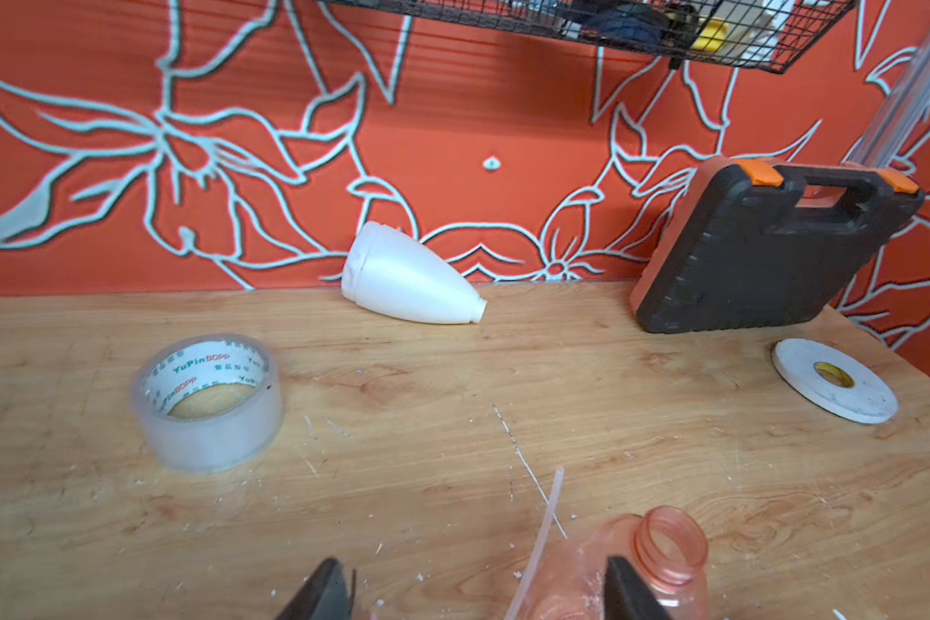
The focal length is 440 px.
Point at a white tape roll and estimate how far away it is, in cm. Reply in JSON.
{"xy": [214, 443], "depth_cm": 29.4}
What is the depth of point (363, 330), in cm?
44.6
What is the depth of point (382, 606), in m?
0.257
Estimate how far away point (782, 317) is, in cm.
55.1
